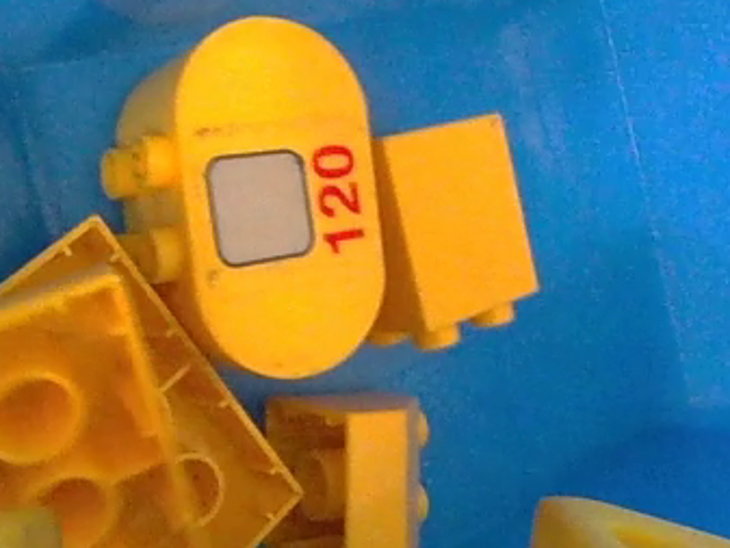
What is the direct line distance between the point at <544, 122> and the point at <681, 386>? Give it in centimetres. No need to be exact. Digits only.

9

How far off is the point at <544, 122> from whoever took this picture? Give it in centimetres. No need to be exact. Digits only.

23

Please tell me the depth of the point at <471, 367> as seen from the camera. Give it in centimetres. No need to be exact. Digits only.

21

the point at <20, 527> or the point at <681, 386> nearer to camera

point at <20, 527>

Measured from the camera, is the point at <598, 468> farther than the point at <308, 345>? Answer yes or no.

yes

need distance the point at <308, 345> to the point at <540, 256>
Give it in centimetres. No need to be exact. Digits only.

10

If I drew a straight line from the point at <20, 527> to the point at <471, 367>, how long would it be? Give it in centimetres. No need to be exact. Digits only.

14

